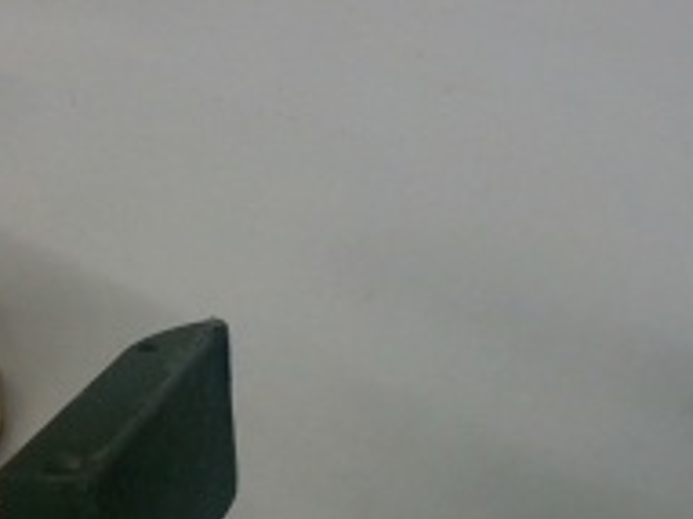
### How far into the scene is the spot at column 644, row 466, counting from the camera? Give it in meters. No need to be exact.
0.14 meters

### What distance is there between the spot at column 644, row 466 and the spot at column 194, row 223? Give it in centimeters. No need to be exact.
12 centimeters

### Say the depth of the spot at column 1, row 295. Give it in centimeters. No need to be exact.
20 centimeters

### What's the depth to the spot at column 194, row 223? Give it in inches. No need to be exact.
8 inches

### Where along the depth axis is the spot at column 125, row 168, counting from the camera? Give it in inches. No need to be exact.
9 inches

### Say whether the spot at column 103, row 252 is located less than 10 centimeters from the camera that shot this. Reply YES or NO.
NO

